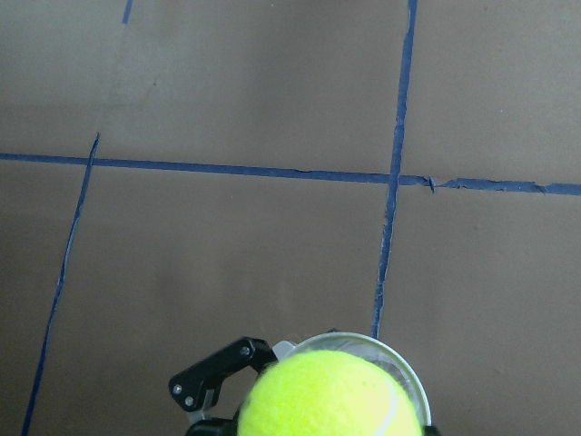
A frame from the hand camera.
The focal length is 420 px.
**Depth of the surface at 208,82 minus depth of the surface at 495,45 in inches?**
4.2 inches.

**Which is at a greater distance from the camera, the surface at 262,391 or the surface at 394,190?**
The surface at 394,190.

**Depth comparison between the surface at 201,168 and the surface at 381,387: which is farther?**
The surface at 201,168.

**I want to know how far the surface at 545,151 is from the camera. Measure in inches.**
15.2 inches.

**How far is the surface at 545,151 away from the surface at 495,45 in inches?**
4.7 inches.

